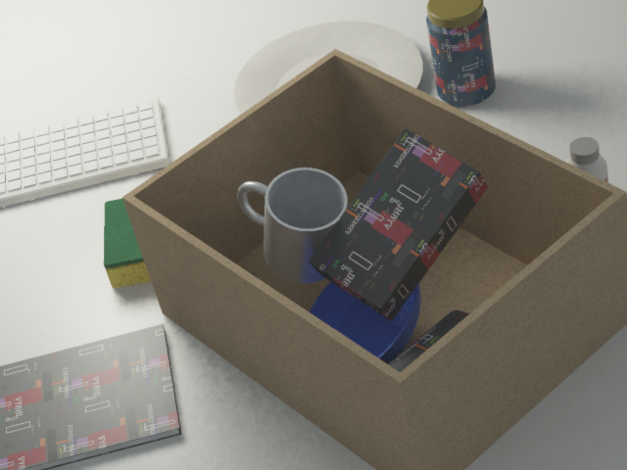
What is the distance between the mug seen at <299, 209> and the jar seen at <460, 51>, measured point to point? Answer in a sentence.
The segment joining the mug seen at <299, 209> and the jar seen at <460, 51> has a length of 0.3 metres.

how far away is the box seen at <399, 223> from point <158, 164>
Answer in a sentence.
Point <158, 164> and the box seen at <399, 223> are 0.5 metres apart.

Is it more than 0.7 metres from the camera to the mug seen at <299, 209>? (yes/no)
yes

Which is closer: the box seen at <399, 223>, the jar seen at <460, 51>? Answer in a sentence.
Of the jar seen at <460, 51> and the box seen at <399, 223>, the one nearer the lens is the box.

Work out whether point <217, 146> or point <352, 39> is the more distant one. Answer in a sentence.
Of the two, point <217, 146> and point <352, 39>, the farther is point <352, 39>.

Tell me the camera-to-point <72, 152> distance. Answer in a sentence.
The z-distance from the camera to point <72, 152> is 1.9 metres.

